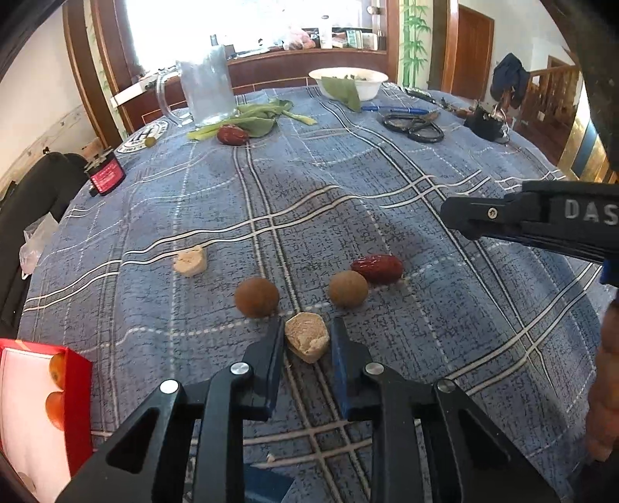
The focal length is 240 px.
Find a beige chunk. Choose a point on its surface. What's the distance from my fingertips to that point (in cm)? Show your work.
Where the fingertips would meet: pixel (306, 324), depth ≈ 13.1 cm
Beige chunk: pixel (307, 341), depth ≈ 11.4 cm
Ahead = object depth - fingertip depth = 11.4 - 13.1 = -1.7 cm
Right of the fingertips ≈ 0.0 cm
Down from the fingertips ≈ 0.4 cm
Straight-line distance = √(ahead² + right² + down²) = √((-1.7)² + 0.0² + 0.4²) = 1.7 cm
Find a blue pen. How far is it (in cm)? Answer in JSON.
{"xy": [394, 109], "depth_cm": 32.8}
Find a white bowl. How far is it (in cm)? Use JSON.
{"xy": [369, 89], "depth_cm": 33.3}
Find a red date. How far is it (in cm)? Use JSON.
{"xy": [377, 267], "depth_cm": 13.8}
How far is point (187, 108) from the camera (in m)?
0.426
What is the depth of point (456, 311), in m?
0.124
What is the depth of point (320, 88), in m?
0.365
